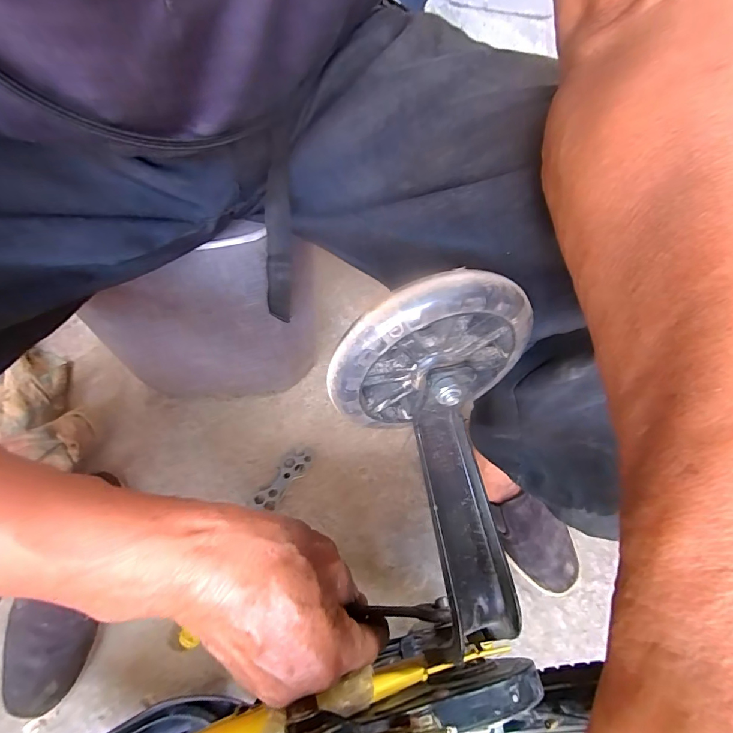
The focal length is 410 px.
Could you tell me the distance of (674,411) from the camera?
9.7 centimetres

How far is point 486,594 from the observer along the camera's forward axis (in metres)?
0.208

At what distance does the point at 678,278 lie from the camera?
110 millimetres

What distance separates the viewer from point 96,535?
15.2cm

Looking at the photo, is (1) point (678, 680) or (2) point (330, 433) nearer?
(1) point (678, 680)

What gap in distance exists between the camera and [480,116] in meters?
0.244

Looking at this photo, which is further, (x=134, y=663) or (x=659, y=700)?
(x=134, y=663)

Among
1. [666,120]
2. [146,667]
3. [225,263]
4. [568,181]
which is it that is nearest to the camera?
[666,120]

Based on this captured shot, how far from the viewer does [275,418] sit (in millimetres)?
660

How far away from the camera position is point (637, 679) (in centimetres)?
7.9

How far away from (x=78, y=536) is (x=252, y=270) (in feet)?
1.090

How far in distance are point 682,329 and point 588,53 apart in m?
0.133

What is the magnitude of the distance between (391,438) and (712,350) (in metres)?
0.574

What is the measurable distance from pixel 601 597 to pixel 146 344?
0.668 meters

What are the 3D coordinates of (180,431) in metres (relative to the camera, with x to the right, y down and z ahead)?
(-0.282, 0.099, 0.624)

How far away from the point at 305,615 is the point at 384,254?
236 millimetres

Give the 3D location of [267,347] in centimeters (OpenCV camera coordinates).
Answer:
(-13.4, -2.6, 55.8)

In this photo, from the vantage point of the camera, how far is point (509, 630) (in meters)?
0.209

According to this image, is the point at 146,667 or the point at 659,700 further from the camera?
the point at 146,667

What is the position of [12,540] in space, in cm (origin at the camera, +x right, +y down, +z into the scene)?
(-11.9, 5.9, 13.9)

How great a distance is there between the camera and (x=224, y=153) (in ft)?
1.001

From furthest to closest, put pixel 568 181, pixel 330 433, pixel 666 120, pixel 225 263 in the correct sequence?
1. pixel 330 433
2. pixel 225 263
3. pixel 568 181
4. pixel 666 120

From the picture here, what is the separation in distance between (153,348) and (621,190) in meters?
0.536
